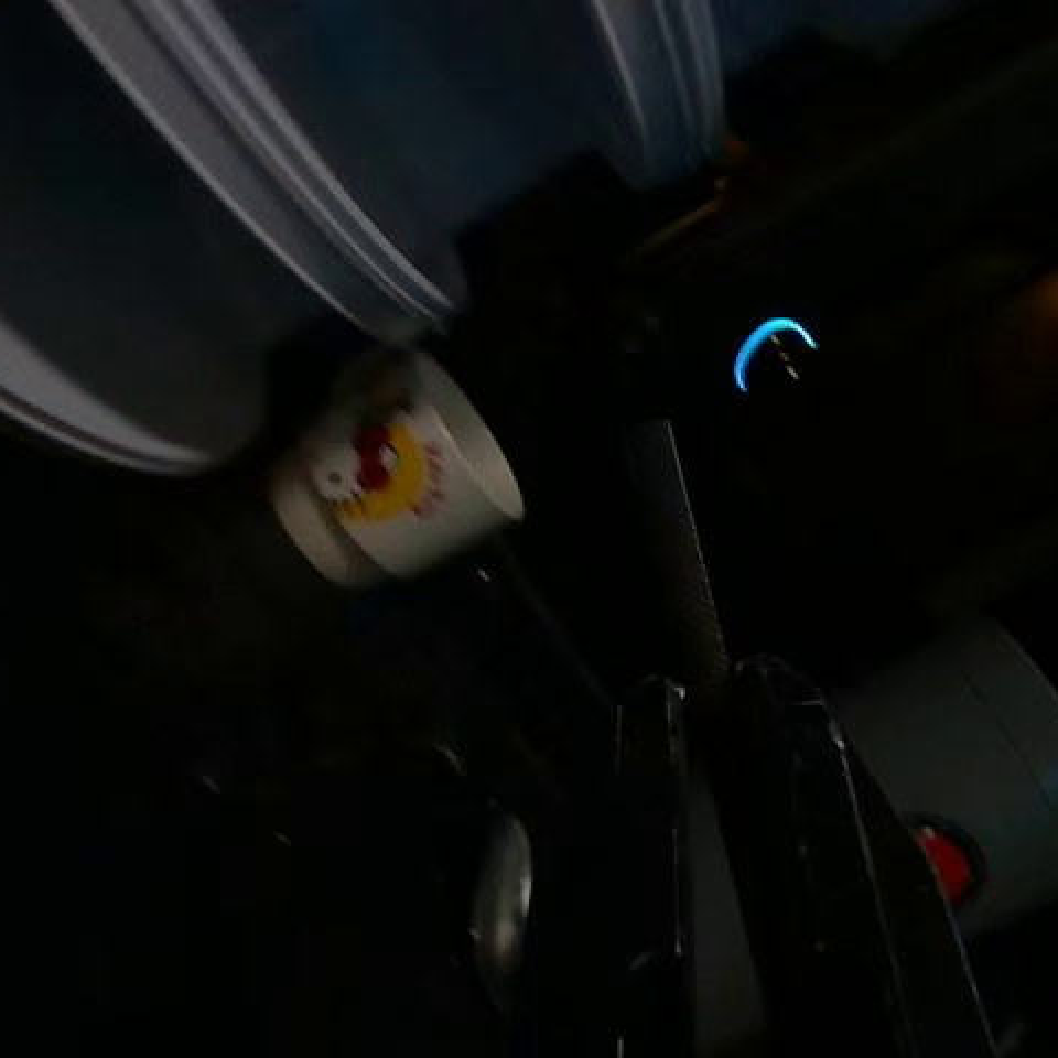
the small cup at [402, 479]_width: 10.1 centimeters
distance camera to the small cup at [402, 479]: 36.0 centimeters
